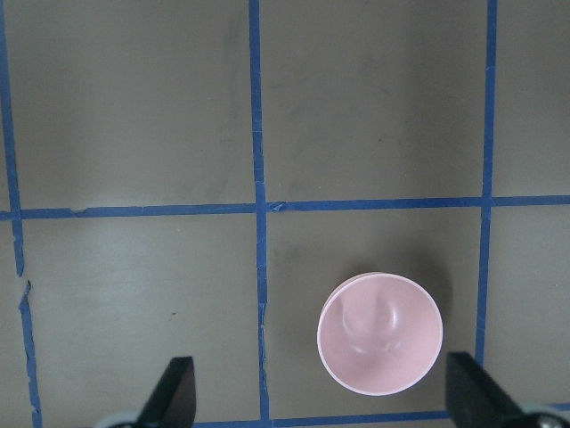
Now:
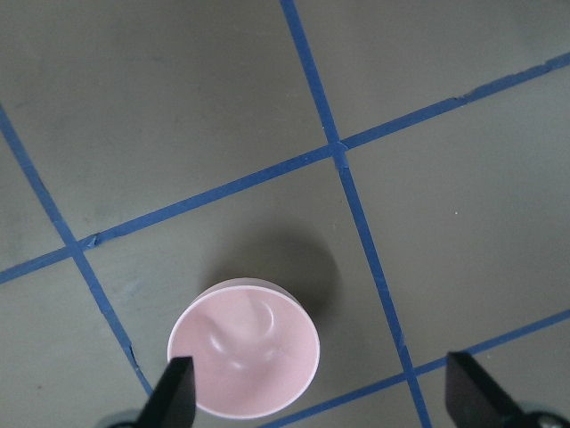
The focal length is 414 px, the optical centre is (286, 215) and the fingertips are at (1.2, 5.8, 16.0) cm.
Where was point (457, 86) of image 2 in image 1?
out of view
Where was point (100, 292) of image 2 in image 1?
[263, 249]
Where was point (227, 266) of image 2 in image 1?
[369, 265]
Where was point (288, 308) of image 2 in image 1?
[419, 312]
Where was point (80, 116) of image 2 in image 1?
[313, 110]
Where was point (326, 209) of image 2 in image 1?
[462, 247]
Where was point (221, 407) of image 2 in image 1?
[339, 376]
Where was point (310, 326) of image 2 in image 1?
[437, 333]
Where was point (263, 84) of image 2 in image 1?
[451, 136]
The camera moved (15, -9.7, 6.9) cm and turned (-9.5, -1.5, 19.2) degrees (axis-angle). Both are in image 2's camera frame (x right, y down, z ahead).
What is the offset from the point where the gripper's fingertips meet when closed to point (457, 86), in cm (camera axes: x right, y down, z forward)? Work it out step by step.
In image 1: out of view, so can't triangulate
Depth ≈ 33.4 cm
Right of the camera = (x − centre x) × depth / focal length = (457 − 286) × 33.4 / 414 = 13.8 cm
Down from the camera = (y − centre y) × depth / focal length = (86 − 215) × 33.4 / 414 = -10.4 cm
From the fingertips = (right, down, depth) − fingertips = (13.8, -10.4, 33.4) − (1.2, 5.8, 16.0) = (12.6, -16.2, 17.4) cm
If I closed now, would that point be between the fingertips? no
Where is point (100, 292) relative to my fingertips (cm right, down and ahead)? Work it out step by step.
In image 1: (263, 249)
Lens distortion: small
Corrected for the turn = (263, 249) rotated by (9.5, 1.5, -19.2) degrees = (275, 185)
Disparity in x = 275 − 100 = 175 px
Pixels from centre = 275 − 286 = -11 px
Depth = (focal length × move right − pixels from centre × move ahead) / disparity = (414 × 15 − (-11) × 6.9) / 175 = (6210 − (-75.9)) / 175 = 6285.9 / 175 = 35.9 cm
Right of the camera = (x − centre x) × depth / focal length = (100 − 286) × 35.9 / 414 = -16.1 cm
Down from the camera = (y − centre y) × depth / focal length = (292 − 215) × 35.9 / 414 = 6.7 cm
From the fingertips = (right, down, depth) − fingertips = (-16.1, 6.7, 35.9) − (1.2, 5.8, 16.0) = (-17.3, 0.9, 19.9) cm
If I closed now, would that point be between the fingertips? no
